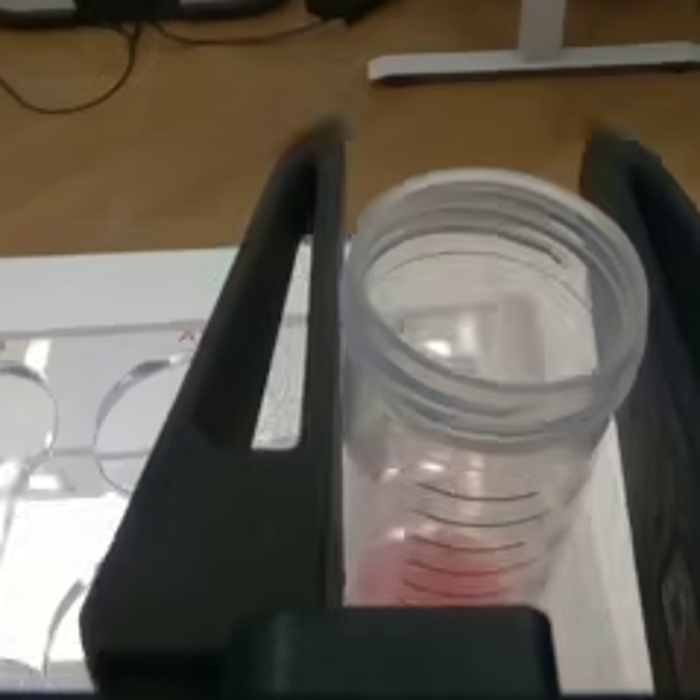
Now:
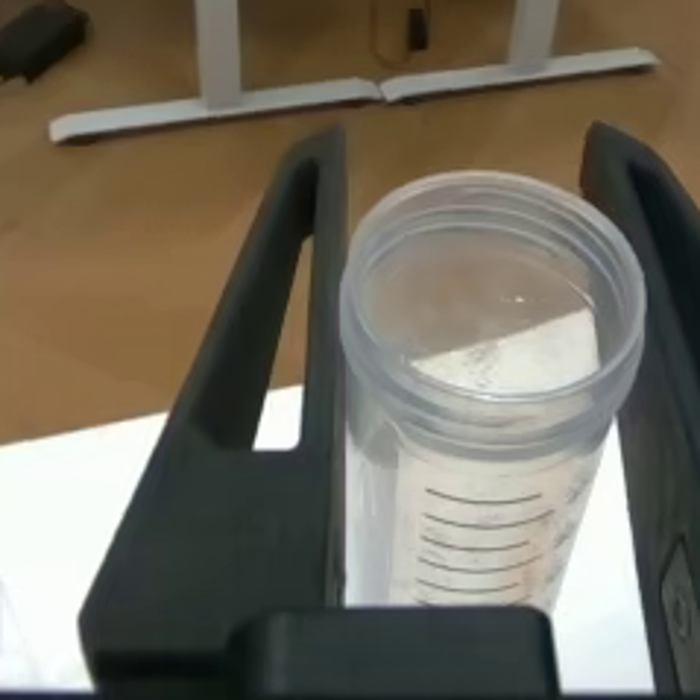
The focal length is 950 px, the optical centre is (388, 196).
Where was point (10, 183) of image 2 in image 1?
[326, 116]
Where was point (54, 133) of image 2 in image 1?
[371, 72]
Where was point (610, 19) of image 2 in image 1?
out of view
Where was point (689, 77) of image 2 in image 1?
out of view
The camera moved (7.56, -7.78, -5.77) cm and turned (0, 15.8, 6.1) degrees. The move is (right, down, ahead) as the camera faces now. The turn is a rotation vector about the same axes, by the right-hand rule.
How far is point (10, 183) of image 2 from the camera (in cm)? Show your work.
Same point in image 1: (326, 116)
Lens distortion: small
With the camera's turn undone = (326, 116) rotated by (0, -15.8, -6.1) degrees = (43, 133)
Parallax in y = 133 − 183 = -50 px
Pixels from centre = 133 − 196 = -63 px
Depth = (focal length × move down − pixels from centre × move ahead) ÷ parallax = (950 × (-7.78) − (-63) × (-5.77)) ÷ (-50) = (-7391 − 363.51) ÷ (-50) = -7754.51 ÷ (-50) = 155.1 cm
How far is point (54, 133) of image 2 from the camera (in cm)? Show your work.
Same point in image 1: (371, 72)
Lens distortion: small
With the camera's turn undone = (371, 72) rotated by (0, -15.8, -6.1) degrees = (87, 83)
Parallax in y = 83 − 133 = -50 px
Pixels from centre = 83 − 196 = -113 px
Depth = (focal length × move down − pixels from centre × move ahead) ÷ parallax = (950 × (-7.78) − (-113) × (-5.77)) ÷ (-50) = (-7391 − 652.01) ÷ (-50) = -8043.01 ÷ (-50) = 160.9 cm
